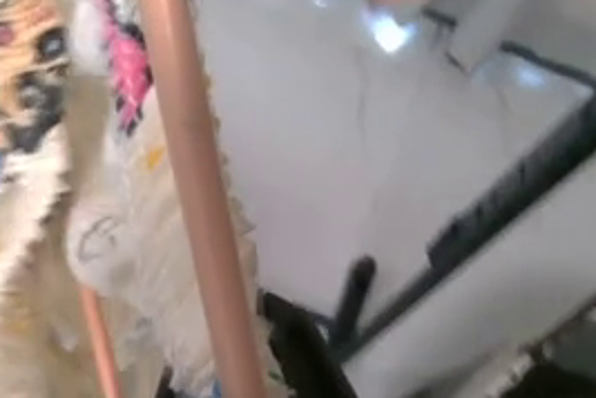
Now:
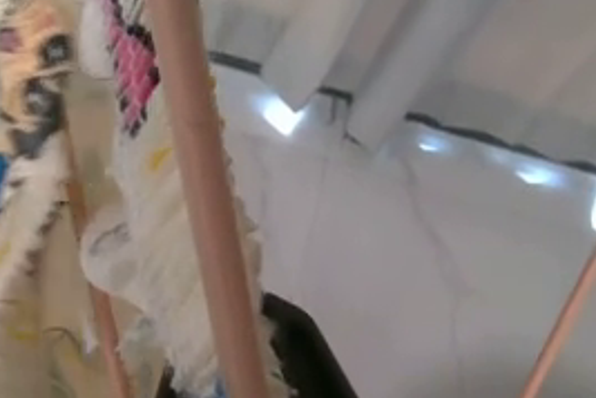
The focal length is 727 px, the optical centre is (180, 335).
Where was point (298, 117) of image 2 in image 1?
[403, 35]
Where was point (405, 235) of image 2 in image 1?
[490, 154]
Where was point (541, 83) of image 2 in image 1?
out of view
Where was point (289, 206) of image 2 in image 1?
[384, 113]
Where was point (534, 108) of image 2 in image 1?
out of view
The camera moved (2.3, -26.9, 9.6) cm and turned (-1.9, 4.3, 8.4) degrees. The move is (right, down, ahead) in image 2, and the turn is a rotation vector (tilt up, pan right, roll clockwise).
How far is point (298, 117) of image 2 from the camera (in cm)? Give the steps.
Match in image 1: (403, 35)
Lens distortion: small
With the camera's turn undone = (403, 35) rotated by (1.9, -4.3, -8.4) degrees = (300, -13)
Disparity in y = -13 - 117 = -130 px
Pixels from centre = -13 - 335 = -348 px
Depth = (focal length * move down - pixels from centre * move ahead) / disparity = (727 * (-26.9) - (-348) * 9.6) / (-130) = (-19556.3 - (-3340.8)) / (-130) = -16215.5 / (-130) = 124.7 cm
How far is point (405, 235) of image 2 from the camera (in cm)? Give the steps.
Match in image 1: (490, 154)
Lens distortion: small
With the camera's turn undone = (490, 154) rotated by (1.9, -4.3, -8.4) degrees = (400, 95)
Disparity in y = 95 - 235 = -140 px
Pixels from centre = 95 - 335 = -240 px
Depth = (focal length * move down - pixels from centre * move ahead) / disparity = (727 * (-26.9) - (-240) * 9.6) / (-140) = (-19556.3 - (-2304)) / (-140) = -17252.3 / (-140) = 123.2 cm
